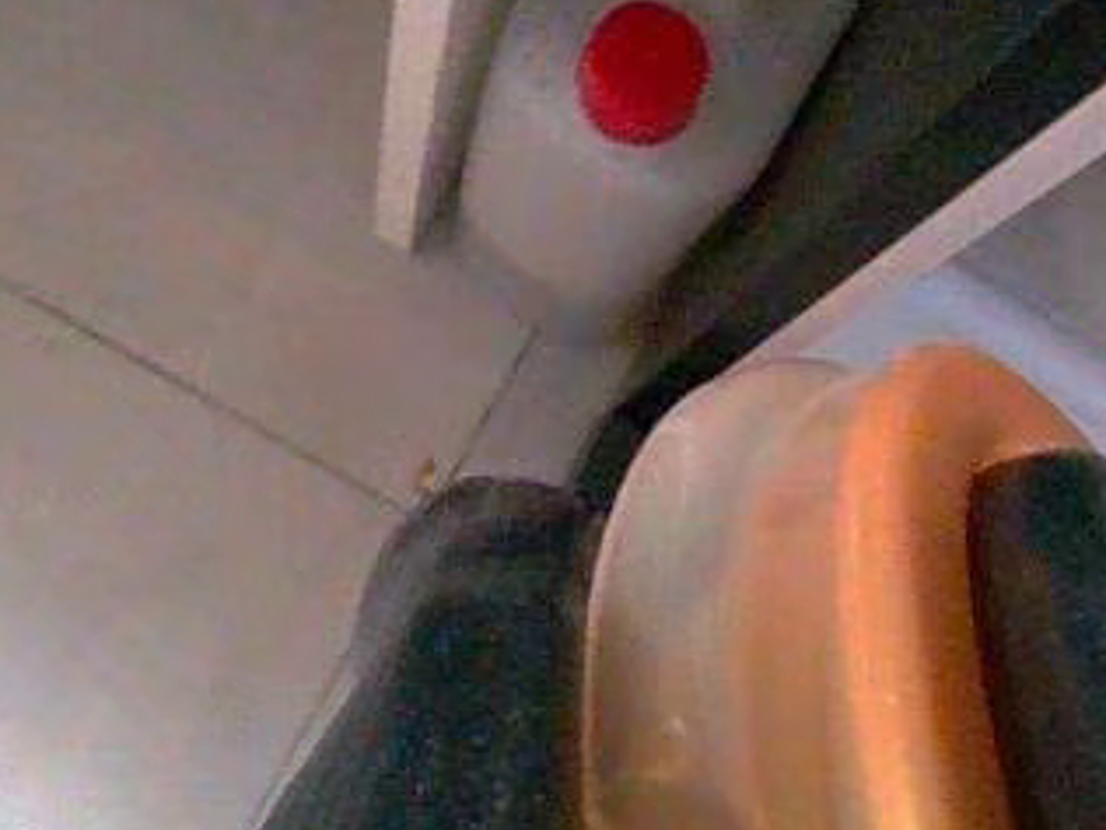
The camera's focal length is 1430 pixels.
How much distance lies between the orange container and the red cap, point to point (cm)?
About 41.1 cm
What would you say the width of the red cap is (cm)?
About 4.0 cm
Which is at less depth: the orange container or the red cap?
The orange container
